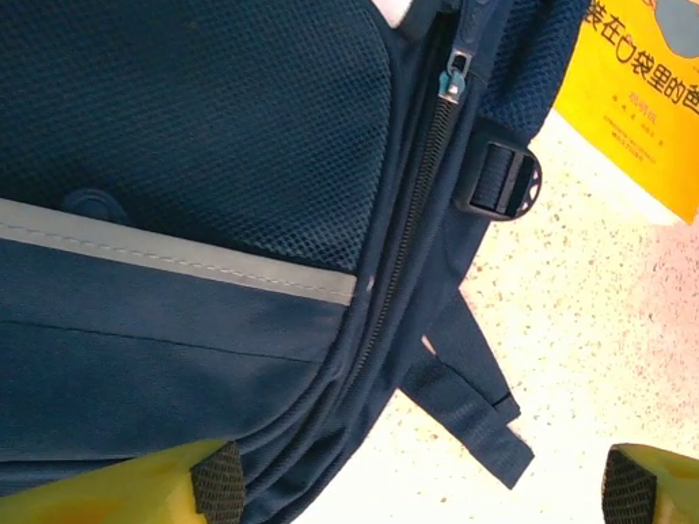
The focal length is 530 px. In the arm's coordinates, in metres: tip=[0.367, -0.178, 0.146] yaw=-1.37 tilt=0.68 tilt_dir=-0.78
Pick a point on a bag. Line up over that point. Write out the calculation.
Bag: at (181, 154)
Where the gripper would land: (279, 367)
Gap right in the picture ≈ -0.025 m
Gap up in the picture ≈ 0.060 m
Picture right, in the arm's axes = (cos(yaw), sin(yaw)) = (cos(-1.37), sin(-1.37)) = (0.199, -0.980)
Picture up, in the arm's axes = (-sin(yaw), cos(yaw)) = (0.980, 0.199)
Move = gap right × picture right + gap up × picture up = -0.025 × (0.199, -0.980) + 0.060 × (0.980, 0.199) = (0.054, 0.036) m
New position = tip + move = (0.367, -0.178) + (0.054, 0.036) = (0.421, -0.142) m
Length of the move = √(0.054² + 0.036²) = 0.065 m
Lined up before the move (within 0.02 m)? 0.065 ≥ 0.02, so no
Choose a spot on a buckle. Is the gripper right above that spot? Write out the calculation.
Buckle: at (500, 178)
Where the gripper would land: (279, 367)
Gap right in the picture ≈ 0.099 m
Gap up in the picture ≈ 0.058 m
Picture right, in the arm's axes = (cos(yaw), sin(yaw)) = (cos(-1.37), sin(-1.37)) = (0.199, -0.980)
Picture up, in the arm's axes = (-sin(yaw), cos(yaw)) = (0.980, 0.199)
Move = gap right × picture right + gap up × picture up = 0.099 × (0.199, -0.980) + 0.058 × (0.980, 0.199) = (0.077, -0.085) m
New position = tip + move = (0.367, -0.178) + (0.077, -0.085) = (0.444, -0.263) m
Length of the move = √(0.077² + (-0.085)²) = 0.115 m
Lined up (within 0.02 m)? 0.115 ≥ 0.02, so no
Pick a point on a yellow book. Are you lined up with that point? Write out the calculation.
Yellow book: at (669, 72)
Where the gripper would land: (279, 367)
Gap right in the picture ≈ 0.241 m
Gap up in the picture ≈ 0.123 m
Picture right, in the arm's axes = (cos(yaw), sin(yaw)) = (cos(-1.37), sin(-1.37)) = (0.199, -0.980)
Picture up, in the arm's axes = (-sin(yaw), cos(yaw)) = (0.980, 0.199)
Move = gap right × picture right + gap up × picture up = 0.241 × (0.199, -0.980) + 0.123 × (0.980, 0.199) = (0.168, -0.212) m
New position = tip + move = (0.367, -0.178) + (0.168, -0.212) = (0.535, -0.390) m
Length of the move = √(0.168² + (-0.212)²) = 0.270 m
Lined up (within 0.02 m)? 0.270 ≥ 0.02, so no
